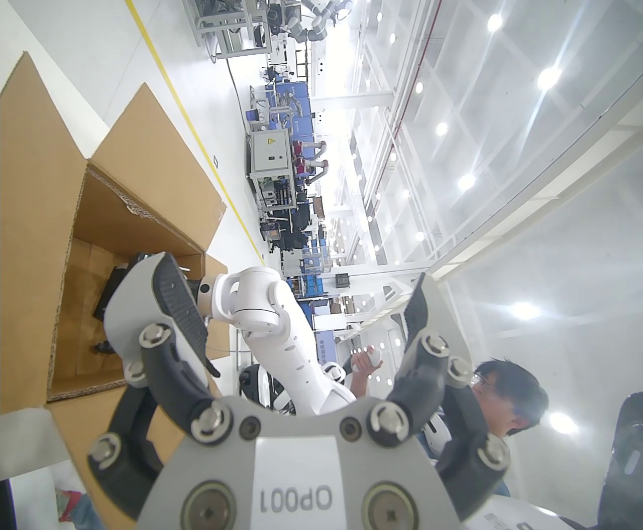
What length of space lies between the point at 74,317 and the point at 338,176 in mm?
7618

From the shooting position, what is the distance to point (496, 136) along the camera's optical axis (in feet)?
11.315

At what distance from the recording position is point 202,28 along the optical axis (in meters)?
2.266

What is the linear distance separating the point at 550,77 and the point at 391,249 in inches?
189.08

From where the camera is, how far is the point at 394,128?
604.0 centimetres

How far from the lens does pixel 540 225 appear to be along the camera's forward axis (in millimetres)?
2943

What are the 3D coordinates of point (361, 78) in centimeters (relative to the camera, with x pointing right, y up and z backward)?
(159.7, 532.1, -668.1)

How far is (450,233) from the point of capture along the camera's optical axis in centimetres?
471.8

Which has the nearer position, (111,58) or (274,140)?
(111,58)

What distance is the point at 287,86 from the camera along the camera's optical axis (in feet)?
18.396

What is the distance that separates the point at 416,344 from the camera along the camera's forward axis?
9.0 cm

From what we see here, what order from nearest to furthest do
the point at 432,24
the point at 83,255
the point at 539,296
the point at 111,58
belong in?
1. the point at 83,255
2. the point at 111,58
3. the point at 539,296
4. the point at 432,24

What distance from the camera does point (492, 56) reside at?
3.322 m

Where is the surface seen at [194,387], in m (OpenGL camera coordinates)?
(-0.035, -0.039, -0.074)

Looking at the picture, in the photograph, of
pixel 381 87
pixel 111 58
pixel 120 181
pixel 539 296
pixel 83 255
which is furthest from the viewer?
pixel 381 87

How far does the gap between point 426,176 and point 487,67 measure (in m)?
2.092

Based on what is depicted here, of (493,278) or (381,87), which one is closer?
(493,278)

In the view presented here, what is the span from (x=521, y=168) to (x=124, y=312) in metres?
4.275

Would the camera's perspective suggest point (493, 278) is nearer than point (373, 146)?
Yes

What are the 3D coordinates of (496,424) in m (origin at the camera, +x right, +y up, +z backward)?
(0.589, -0.500, -0.696)

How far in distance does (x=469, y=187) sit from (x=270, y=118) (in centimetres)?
422.7

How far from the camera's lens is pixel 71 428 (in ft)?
0.613

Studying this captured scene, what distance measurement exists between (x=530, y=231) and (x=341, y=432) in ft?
14.224
